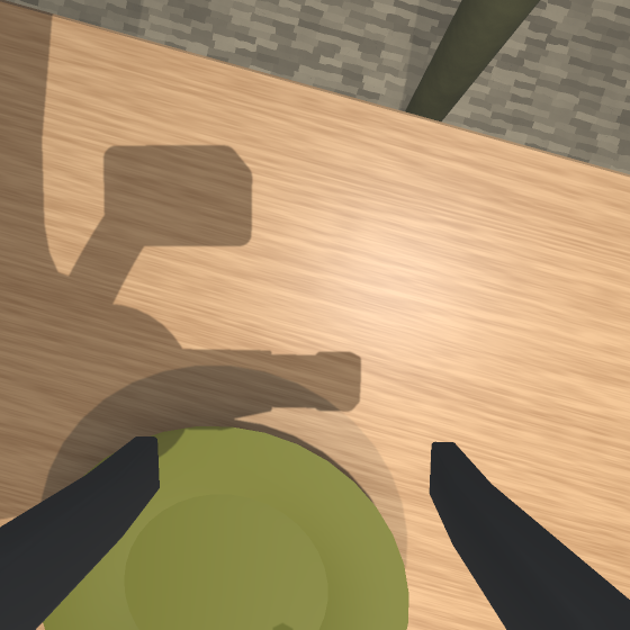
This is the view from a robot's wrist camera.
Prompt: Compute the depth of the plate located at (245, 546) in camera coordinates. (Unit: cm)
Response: The plate located at (245, 546) sits about 25.1 centimetres away.

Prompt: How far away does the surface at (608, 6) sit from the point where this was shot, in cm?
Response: It's roughly 104.0 centimetres from the lens.

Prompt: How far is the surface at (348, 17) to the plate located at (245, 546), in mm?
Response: They're about 1248 millimetres apart.

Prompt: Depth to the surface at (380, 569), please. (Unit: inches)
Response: Roughly 9.4 inches.

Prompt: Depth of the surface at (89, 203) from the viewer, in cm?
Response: The depth is 22.9 centimetres.

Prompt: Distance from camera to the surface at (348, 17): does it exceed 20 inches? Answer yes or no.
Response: yes

